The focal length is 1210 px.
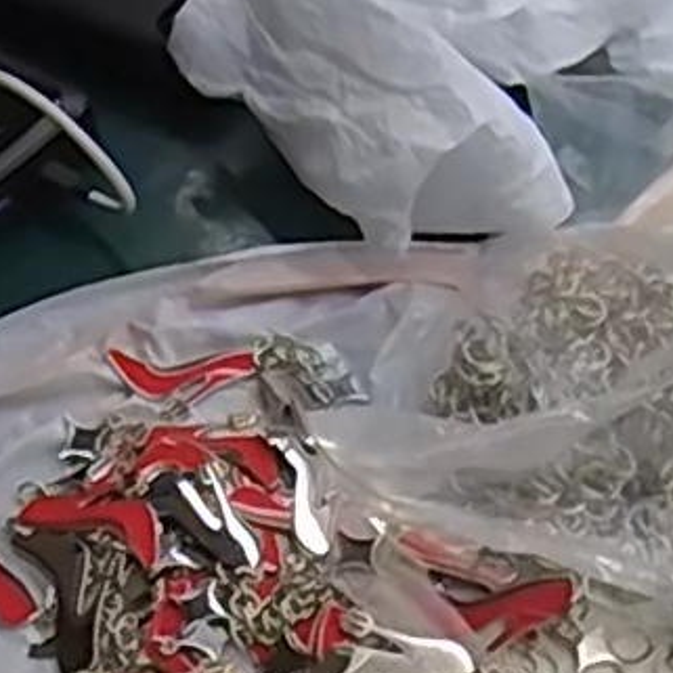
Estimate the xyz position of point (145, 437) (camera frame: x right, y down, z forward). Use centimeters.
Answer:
(-5.8, 3.1, 36.9)

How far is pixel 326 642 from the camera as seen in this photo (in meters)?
0.325

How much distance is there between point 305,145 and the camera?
0.402m

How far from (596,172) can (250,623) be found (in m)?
0.201

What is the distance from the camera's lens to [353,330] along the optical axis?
394 millimetres

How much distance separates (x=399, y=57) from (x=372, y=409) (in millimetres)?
112

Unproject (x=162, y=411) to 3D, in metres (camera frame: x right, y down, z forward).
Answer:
(-0.054, 0.023, 0.376)

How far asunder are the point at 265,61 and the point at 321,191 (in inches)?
2.28

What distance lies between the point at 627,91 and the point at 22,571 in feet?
0.790

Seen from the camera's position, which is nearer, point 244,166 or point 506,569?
point 506,569

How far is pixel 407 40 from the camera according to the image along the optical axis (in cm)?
38.4

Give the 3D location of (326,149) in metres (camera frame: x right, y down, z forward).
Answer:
(-0.003, -0.060, 0.390)

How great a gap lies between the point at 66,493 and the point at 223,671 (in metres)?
0.075

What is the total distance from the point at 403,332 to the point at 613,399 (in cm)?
7.7

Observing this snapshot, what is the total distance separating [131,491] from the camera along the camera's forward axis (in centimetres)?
35.4

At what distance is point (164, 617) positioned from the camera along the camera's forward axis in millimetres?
329

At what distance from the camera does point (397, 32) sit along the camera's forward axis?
38.7 cm

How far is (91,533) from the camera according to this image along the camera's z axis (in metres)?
0.345

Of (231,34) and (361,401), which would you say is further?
(231,34)

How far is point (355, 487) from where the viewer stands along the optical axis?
1.149 feet

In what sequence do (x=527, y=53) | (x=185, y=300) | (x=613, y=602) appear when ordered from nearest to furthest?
(x=613, y=602) < (x=185, y=300) < (x=527, y=53)

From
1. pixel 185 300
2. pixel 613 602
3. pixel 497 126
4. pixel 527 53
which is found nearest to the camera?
pixel 613 602
